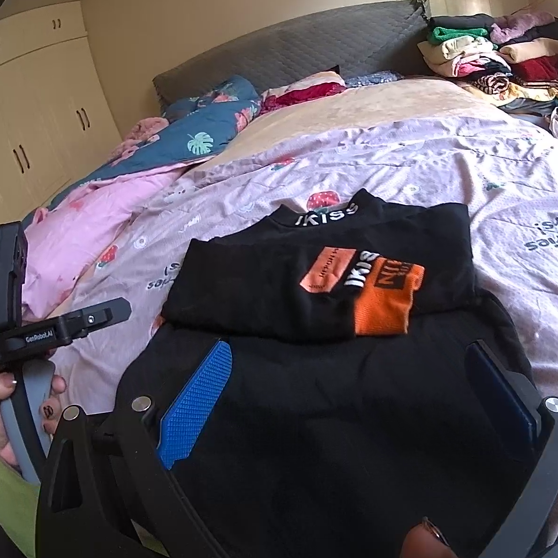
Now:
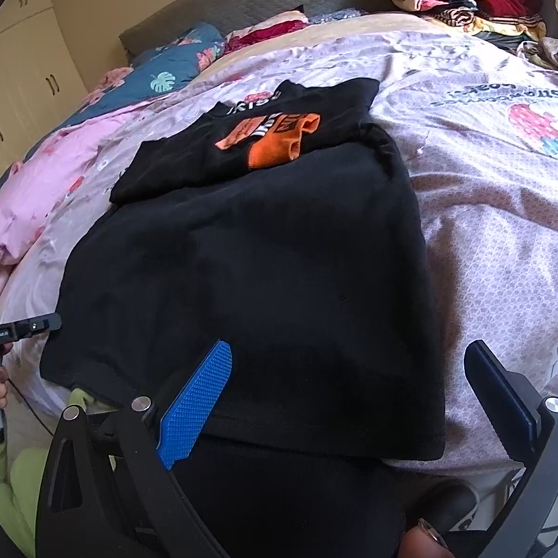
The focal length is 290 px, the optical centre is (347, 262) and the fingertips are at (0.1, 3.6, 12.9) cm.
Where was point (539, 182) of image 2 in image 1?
out of view
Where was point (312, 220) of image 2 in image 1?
[453, 431]
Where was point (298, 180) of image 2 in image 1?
[423, 370]
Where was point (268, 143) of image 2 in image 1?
[373, 302]
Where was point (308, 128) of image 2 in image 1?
[416, 286]
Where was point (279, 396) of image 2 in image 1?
out of view
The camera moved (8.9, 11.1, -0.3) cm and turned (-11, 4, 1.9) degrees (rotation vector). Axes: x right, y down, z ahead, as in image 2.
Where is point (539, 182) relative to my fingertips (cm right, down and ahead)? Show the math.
In image 1: out of view, so can't triangulate
Estimated depth ~ 19.6 cm
Right of the camera ~ 16.0 cm
Down from the camera ~ -6.7 cm
From the fingertips = (right, down, depth) - fingertips = (16.0, -6.7, 19.6) - (0.1, 3.6, 12.9) = (15.9, -10.3, 6.7) cm
Between the fingers? no
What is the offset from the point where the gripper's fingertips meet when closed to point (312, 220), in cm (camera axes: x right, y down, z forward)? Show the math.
In image 1: (453, 431)
Lens distortion: too large to triangulate
Estimated depth ~ 20.0 cm
Right of the camera = (x - centre x) * depth / focal length = (312 - 347) * 20.0 / 290 = -2.4 cm
Down from the camera = (y - centre y) * depth / focal length = (220 - 262) * 20.0 / 290 = -2.9 cm
From the fingertips = (right, down, depth) - fingertips = (-2.4, -2.9, 20.0) - (0.1, 3.6, 12.9) = (-2.5, -6.5, 7.1) cm
Between the fingers? no
